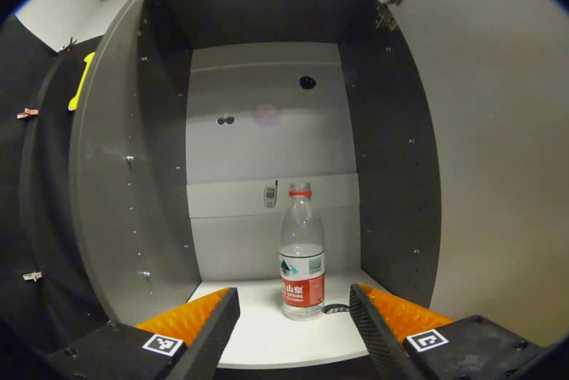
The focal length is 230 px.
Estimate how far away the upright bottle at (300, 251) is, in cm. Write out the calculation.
True size ~ 6.1 cm
Endpoints: (278, 252), (324, 250)
Apparent size = sqrt((324 - 278)**2 + (252 - 250)**2) = 46 px
Distance = focal length * true size / apparent size = 230 * 6.1 / 46 = 30.5 cm
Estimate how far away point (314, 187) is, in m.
0.464
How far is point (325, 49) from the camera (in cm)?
49.5
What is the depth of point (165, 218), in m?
0.329
